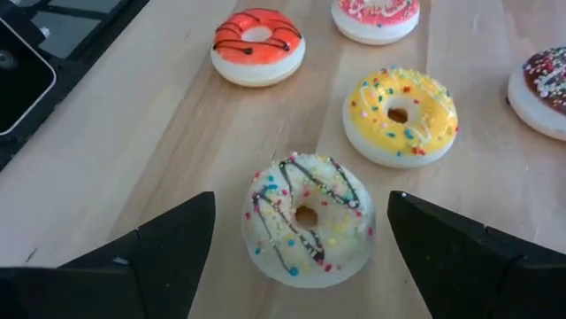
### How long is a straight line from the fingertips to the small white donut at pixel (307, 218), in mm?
roughly 6 millimetres

